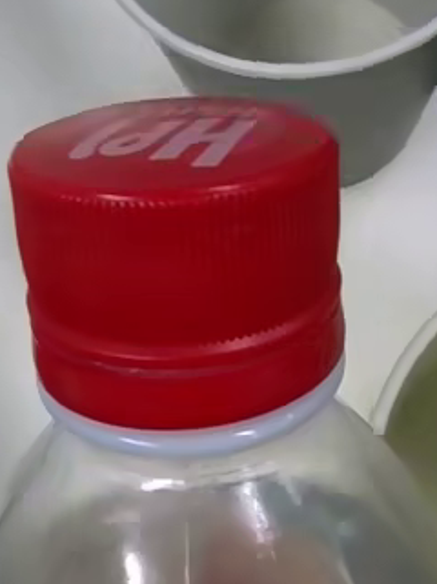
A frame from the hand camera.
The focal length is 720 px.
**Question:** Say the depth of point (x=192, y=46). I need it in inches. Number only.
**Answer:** 12.9

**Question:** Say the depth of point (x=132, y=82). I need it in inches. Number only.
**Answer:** 23.3

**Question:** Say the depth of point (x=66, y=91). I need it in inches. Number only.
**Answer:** 23.6

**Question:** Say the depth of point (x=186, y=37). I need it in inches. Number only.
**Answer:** 19.3

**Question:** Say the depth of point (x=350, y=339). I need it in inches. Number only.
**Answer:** 20.5

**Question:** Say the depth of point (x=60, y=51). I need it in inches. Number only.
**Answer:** 23.9

